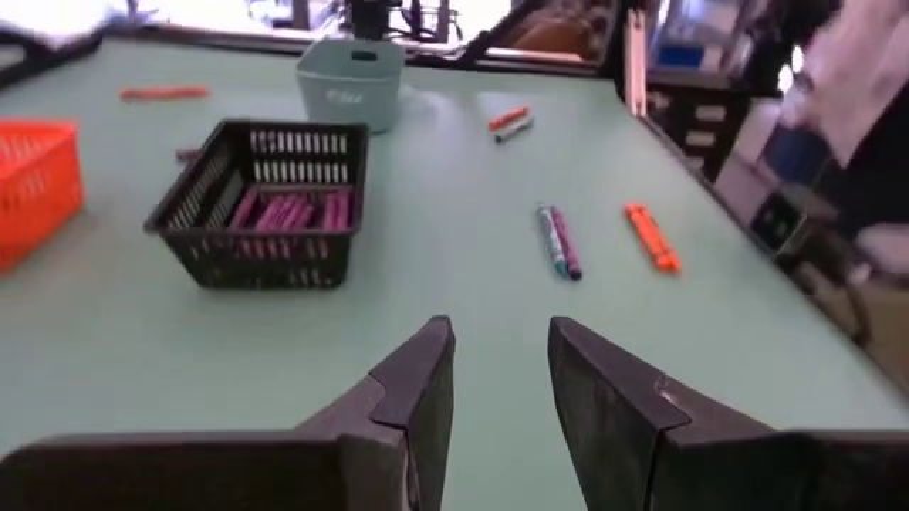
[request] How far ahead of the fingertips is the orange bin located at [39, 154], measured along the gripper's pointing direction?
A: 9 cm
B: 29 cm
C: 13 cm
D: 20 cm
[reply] D
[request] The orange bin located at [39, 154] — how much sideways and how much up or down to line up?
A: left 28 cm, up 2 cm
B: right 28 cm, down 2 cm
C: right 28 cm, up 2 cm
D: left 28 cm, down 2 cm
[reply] A
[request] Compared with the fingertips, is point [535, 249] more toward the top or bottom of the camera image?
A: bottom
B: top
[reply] B
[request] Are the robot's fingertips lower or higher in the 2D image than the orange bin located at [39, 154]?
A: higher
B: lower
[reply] B
